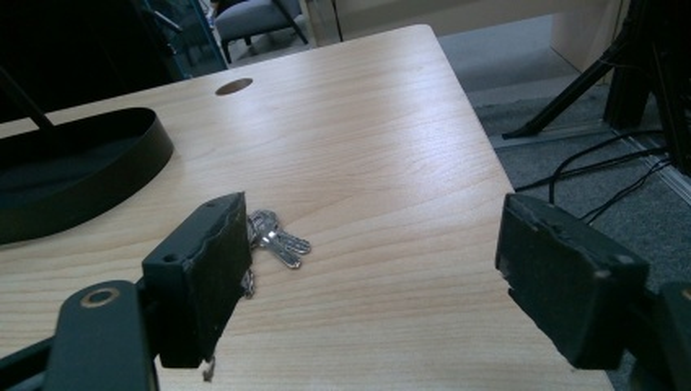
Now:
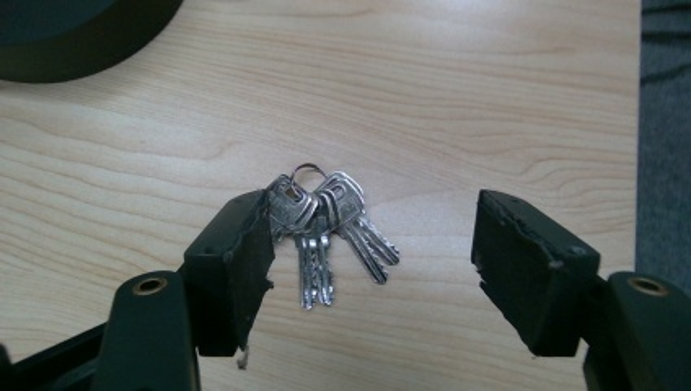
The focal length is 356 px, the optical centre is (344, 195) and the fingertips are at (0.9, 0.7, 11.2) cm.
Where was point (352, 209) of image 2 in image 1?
[267, 228]
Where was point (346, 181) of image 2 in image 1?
[264, 214]
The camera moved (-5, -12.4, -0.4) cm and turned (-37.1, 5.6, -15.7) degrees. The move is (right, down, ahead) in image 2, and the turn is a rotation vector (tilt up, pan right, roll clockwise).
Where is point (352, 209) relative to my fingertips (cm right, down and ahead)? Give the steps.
Same point in image 1: (267, 228)
Lens distortion: small
Corrected for the turn = (267, 228) rotated by (37.1, -5.6, 15.7) degrees = (239, -62)
Disparity in y = -62 - 209 = -271 px
Pixels from centre = -62 - 195 = -257 px
Depth = (focal length · move down - pixels from centre · move ahead) / disparity = (356 · (-12.4) - (-257) · (-0.4)) / (-271) = (-4414.4 - 102.8) / (-271) = -4517.2 / (-271) = 16.7 cm
Right of the camera = (x - centre x) · depth / focal length = (352 - 344) · 16.7 / 356 = 0.4 cm
Down from the camera = (y - centre y) · depth / focal length = (209 - 195) · 16.7 / 356 = 0.7 cm
From the fingertips = (right, down, depth) - fingertips = (0.4, 0.7, 16.7) - (0.9, 0.7, 11.2) = (-0.5, 0.0, 5.5) cm
Between the fingers? no
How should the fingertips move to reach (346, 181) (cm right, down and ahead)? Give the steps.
Same point in image 1: (264, 214)
Lens distortion: small
Corrected for the turn = (264, 214) rotated by (37.1, -5.6, 15.7) degrees = (237, -84)
Disparity in y = -84 - 181 = -265 px
Pixels from centre = -84 - 195 = -279 px
Depth = (focal length · move down - pixels from centre · move ahead) / disparity = (356 · (-12.4) - (-279) · (-0.4)) / (-265) = (-4414.4 - 111.6) / (-265) = -4526 / (-265) = 17.1 cm
Right of the camera = (x - centre x) · depth / focal length = (346 - 344) · 17.1 / 356 = 0.1 cm
Down from the camera = (y - centre y) · depth / focal length = (181 - 195) · 17.1 / 356 = -0.7 cm
From the fingertips = (right, down, depth) - fingertips = (0.1, -0.7, 17.1) - (0.9, 0.7, 11.2) = (-0.8, -1.4, 5.9) cm
Between the fingers? no
